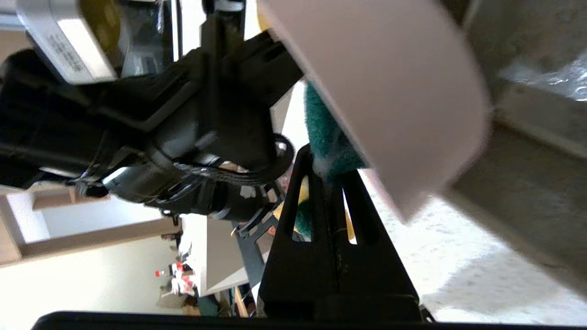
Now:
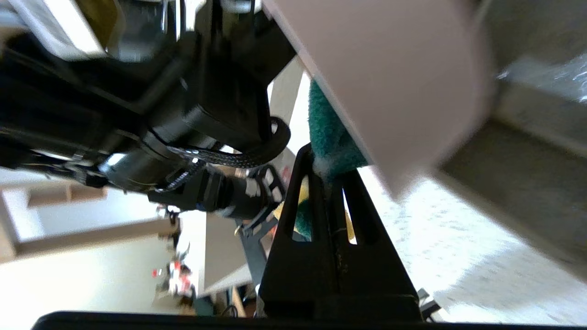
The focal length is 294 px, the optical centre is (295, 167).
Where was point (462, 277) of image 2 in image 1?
[449, 280]
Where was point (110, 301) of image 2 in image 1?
[115, 301]
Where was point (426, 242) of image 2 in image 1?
[414, 245]
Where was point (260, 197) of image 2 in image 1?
[255, 198]
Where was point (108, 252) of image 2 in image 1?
[112, 253]
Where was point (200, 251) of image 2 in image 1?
[201, 252]
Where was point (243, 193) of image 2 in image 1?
[238, 195]
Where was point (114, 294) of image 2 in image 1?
[119, 294]
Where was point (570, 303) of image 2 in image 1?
[552, 308]
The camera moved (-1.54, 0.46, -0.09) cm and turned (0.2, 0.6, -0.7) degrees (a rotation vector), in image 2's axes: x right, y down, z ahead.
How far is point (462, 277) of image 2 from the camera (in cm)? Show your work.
Match in image 1: (449, 280)
Lens distortion: small
Corrected for the turn = (449, 280) rotated by (-0.2, -0.6, 0.7) degrees = (444, 282)
Parallax in x = 444 - 462 = -18 px
Pixels from centre = 444 - 295 = 149 px
Depth = (focal length * move right - pixels from centre * move ahead) / parallax = (294 * (-1.54) - 149 * (-0.09)) / (-18) = (-452.76 - (-13.41)) / (-18) = -439.35 / (-18) = 24.4 cm
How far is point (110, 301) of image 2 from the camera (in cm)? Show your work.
Match in image 1: (115, 301)
Lens distortion: small
Corrected for the turn = (115, 301) rotated by (-0.2, -0.6, 0.7) degrees = (109, 301)
Parallax in x = 109 - 110 = -1 px, too small to triangulate
Depth ~ 332.4 cm
